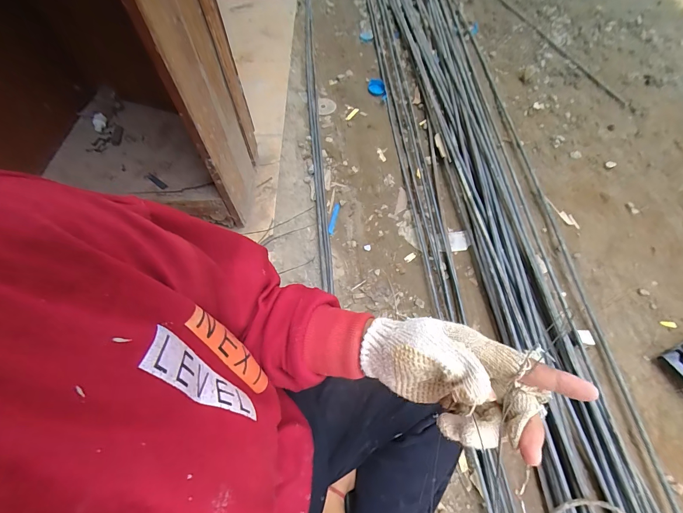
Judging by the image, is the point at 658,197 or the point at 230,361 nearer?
the point at 230,361

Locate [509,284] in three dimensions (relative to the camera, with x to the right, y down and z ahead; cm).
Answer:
(36.4, 6.0, 70.9)

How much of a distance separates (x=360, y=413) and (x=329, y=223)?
0.514m

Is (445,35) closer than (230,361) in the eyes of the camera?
No

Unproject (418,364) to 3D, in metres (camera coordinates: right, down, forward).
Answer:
(0.058, 0.082, 0.248)

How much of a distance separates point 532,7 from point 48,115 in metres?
1.685

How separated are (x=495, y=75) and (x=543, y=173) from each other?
1.341ft

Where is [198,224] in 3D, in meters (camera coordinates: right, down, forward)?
(-0.123, -0.028, 0.281)

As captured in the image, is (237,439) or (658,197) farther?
(658,197)

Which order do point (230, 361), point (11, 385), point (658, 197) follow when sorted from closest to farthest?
point (11, 385)
point (230, 361)
point (658, 197)

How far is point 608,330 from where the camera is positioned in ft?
2.365

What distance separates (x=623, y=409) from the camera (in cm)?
63.6

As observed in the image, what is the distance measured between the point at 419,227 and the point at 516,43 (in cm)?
87.0

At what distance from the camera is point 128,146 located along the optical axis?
0.815 meters

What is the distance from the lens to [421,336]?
250mm

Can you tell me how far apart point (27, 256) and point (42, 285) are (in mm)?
14

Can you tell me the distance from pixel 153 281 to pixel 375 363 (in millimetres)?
188

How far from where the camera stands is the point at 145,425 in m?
0.178

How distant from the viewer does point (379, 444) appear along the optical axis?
448 millimetres

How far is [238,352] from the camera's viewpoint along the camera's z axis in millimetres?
276

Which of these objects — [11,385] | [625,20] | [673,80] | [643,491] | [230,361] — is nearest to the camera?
[11,385]

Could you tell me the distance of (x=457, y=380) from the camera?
0.234 m

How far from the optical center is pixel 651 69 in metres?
1.090
